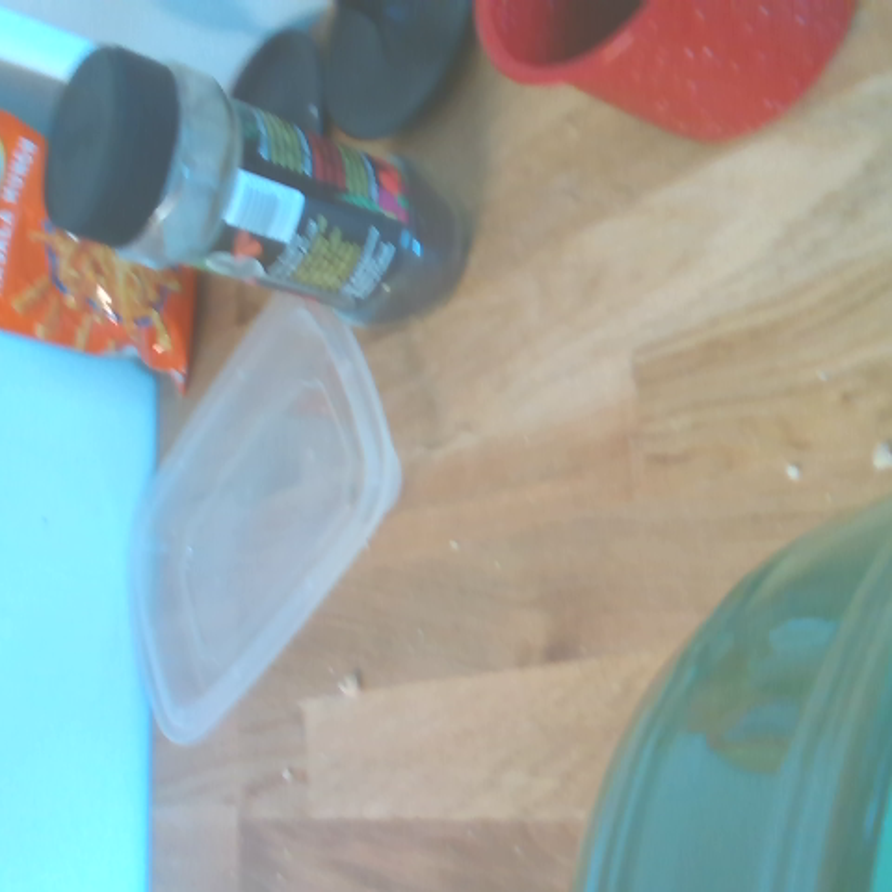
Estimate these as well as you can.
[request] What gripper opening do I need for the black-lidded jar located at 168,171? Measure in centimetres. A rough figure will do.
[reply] 6
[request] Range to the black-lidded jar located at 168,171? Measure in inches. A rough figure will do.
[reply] 14
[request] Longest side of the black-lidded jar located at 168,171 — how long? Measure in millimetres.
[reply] 159
